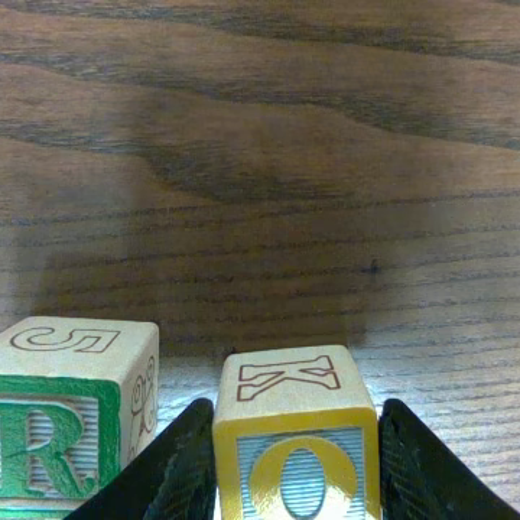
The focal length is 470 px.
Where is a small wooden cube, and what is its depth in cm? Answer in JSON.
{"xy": [293, 426], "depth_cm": 8.2}
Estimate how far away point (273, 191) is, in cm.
10.4
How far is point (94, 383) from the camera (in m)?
0.079
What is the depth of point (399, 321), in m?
0.112
